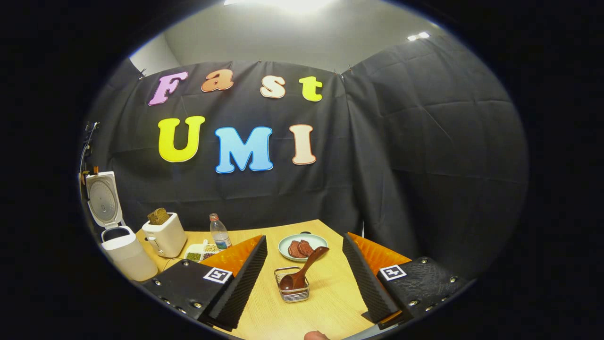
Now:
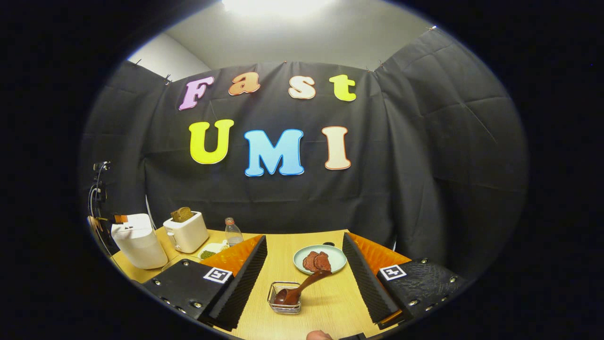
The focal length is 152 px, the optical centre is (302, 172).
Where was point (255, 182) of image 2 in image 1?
[225, 179]
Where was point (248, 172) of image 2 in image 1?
[219, 169]
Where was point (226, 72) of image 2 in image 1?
[201, 68]
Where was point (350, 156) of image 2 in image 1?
[315, 151]
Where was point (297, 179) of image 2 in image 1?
[266, 174]
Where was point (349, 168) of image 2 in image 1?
[314, 163]
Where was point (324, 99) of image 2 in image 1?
[293, 99]
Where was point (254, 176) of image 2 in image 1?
[225, 173]
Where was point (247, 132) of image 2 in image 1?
[217, 129]
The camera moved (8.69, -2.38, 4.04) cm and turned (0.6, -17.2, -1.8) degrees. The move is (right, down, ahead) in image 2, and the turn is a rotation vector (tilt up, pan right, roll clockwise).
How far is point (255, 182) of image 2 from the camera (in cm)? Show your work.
Same point in image 1: (225, 179)
Lens distortion: too large to triangulate
Depth by eye ≈ 86.2 cm
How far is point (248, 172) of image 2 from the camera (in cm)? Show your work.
Same point in image 1: (219, 169)
Lens distortion: too large to triangulate
Depth by eye ≈ 85.7 cm
